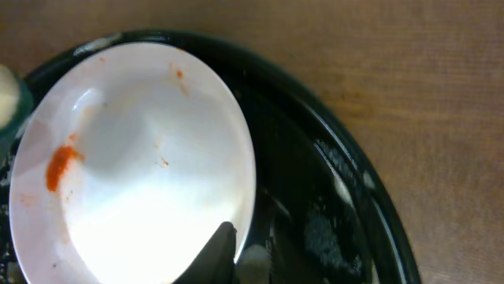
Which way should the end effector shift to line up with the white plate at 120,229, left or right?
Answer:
left
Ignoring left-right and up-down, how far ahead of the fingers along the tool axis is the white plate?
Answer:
roughly 6.5 centimeters
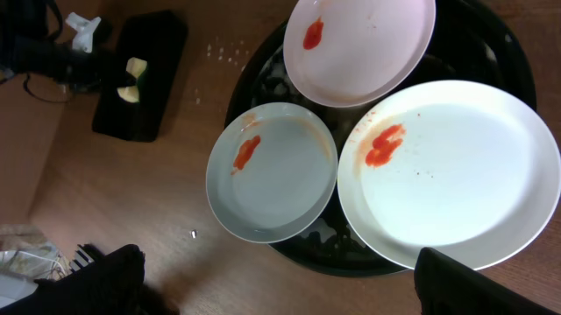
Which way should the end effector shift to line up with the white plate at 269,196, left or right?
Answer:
left
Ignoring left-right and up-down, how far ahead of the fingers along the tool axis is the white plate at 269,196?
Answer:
roughly 25.3 centimeters
